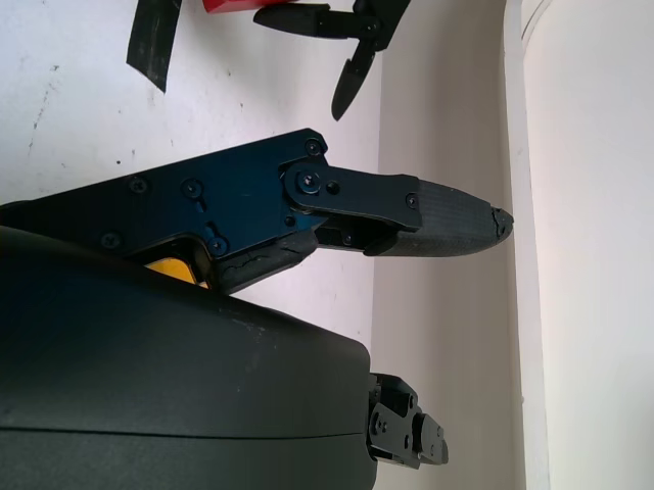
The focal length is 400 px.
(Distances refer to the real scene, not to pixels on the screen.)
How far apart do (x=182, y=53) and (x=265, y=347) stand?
0.786ft

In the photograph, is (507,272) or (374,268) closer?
(507,272)

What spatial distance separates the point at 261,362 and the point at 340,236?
1.70 inches

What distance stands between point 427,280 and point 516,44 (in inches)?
14.16

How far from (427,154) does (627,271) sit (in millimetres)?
340

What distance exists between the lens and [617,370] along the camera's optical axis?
531 mm

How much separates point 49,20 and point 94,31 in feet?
0.07

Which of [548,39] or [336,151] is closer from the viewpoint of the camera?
[336,151]

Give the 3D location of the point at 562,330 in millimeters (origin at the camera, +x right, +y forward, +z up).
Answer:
(320, 562, -119)

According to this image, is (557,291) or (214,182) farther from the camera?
(557,291)

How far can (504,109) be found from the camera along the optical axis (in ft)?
1.83

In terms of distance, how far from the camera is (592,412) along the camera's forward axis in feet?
1.74

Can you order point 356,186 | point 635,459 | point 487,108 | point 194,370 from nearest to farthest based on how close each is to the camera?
point 194,370 → point 356,186 → point 635,459 → point 487,108

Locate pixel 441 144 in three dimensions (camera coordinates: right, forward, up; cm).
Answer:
(18.0, 67.8, 17.2)

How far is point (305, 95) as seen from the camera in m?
0.43

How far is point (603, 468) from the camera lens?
51.6 cm

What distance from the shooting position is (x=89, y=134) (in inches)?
7.37

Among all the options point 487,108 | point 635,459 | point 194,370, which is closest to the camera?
point 194,370

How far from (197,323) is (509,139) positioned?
55.8 centimetres

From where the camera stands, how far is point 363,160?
63.6cm

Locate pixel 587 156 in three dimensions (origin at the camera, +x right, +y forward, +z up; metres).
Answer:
(0.380, 0.602, 0.136)

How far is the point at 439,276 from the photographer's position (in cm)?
58.4

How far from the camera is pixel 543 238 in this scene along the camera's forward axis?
59.6 cm
